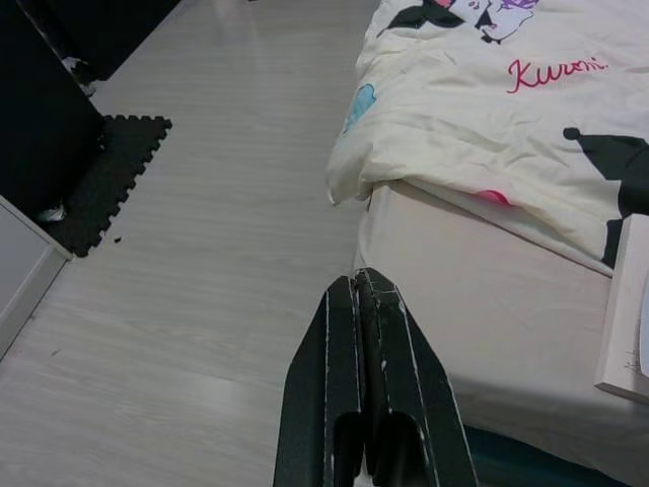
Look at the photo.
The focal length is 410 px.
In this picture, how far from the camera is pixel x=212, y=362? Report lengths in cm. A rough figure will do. In this image, the depth of pixel x=212, y=362 is roughly 85 centimetres.
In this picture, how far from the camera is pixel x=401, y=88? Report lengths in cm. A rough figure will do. In this image, the depth of pixel x=401, y=88 is roughly 58 centimetres.
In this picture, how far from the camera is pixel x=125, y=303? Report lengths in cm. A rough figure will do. In this image, the depth of pixel x=125, y=303 is roughly 96 centimetres.
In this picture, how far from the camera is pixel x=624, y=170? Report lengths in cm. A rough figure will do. In this image, the depth of pixel x=624, y=170 is roughly 45 centimetres.
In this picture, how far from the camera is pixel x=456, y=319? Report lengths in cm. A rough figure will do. In this image, the depth of pixel x=456, y=319 is roughly 43 centimetres.
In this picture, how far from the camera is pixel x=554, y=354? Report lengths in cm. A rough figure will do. In this image, the depth of pixel x=554, y=354 is roughly 40 centimetres.
